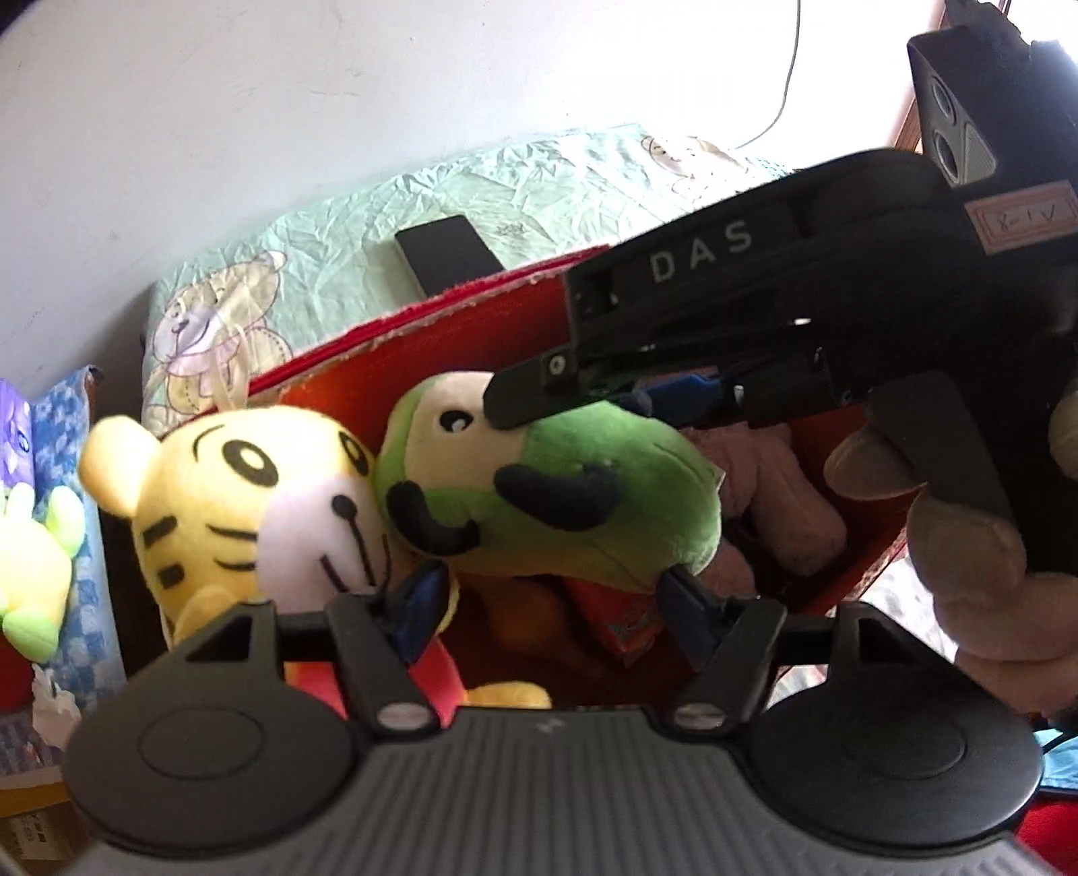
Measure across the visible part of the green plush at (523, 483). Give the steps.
True size ~ 11.9 cm
Endpoints: (382, 449), (719, 532)
Size in the image = sqrt((719 - 382)**2 + (532 - 449)**2) = 347 px
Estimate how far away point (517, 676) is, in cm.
23.3
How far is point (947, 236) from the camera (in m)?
0.061
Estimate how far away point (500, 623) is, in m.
0.228
